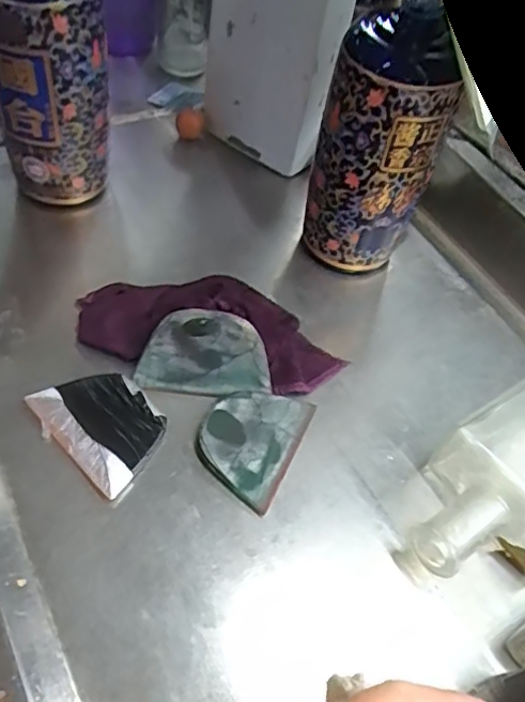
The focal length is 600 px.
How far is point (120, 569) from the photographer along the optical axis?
1.019 feet

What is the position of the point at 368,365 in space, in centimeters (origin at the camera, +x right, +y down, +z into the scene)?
(7.4, 1.2, 43.1)

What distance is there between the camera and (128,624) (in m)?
0.29

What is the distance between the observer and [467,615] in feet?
1.08

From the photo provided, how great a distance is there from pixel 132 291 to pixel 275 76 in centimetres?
22.9

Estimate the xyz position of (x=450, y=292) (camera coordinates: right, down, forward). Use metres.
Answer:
(0.149, -0.044, 0.495)

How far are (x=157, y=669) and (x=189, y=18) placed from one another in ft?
1.98

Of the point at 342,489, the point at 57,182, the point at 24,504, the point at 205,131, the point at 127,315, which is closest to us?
the point at 24,504

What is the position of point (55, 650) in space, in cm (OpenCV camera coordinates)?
(-10.2, 14.8, 28.1)

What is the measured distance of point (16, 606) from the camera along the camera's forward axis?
0.29m

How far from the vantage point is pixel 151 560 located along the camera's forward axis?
0.32 meters

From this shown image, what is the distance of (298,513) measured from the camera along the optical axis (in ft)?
1.14

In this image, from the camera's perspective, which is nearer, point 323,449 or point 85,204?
point 323,449

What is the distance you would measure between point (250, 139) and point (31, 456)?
0.35 m

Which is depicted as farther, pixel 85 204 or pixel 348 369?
pixel 85 204

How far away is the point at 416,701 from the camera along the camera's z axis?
0.20 meters

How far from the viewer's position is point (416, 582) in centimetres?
33.5

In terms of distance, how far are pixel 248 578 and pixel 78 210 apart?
337 mm

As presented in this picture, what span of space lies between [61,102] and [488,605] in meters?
0.42

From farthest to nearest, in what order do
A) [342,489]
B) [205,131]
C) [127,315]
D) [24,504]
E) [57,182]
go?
[205,131]
[57,182]
[127,315]
[342,489]
[24,504]

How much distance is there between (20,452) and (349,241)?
273mm

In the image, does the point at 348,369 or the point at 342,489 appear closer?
the point at 342,489

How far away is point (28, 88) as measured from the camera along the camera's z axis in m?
0.42
